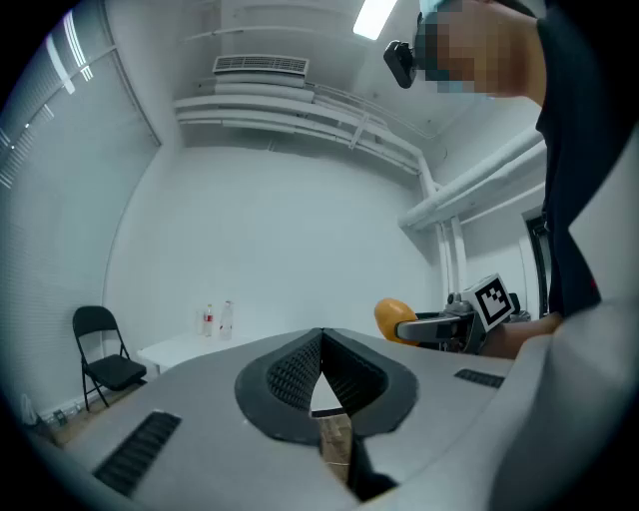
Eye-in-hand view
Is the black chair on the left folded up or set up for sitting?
The black chair is unfolded and set up for sitting.
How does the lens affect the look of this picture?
Strong fisheye distortion with dark corners.
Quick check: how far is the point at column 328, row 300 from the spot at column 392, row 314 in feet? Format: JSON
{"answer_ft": 3.6}
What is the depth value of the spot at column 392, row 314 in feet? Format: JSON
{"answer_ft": 0.7}
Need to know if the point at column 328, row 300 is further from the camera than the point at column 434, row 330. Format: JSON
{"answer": true}
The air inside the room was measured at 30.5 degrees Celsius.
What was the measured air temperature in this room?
The room's air was measured at 30.5 degrees Celsius.
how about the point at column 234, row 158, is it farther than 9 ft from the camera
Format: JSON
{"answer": false}
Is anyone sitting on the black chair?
No, it's empty.
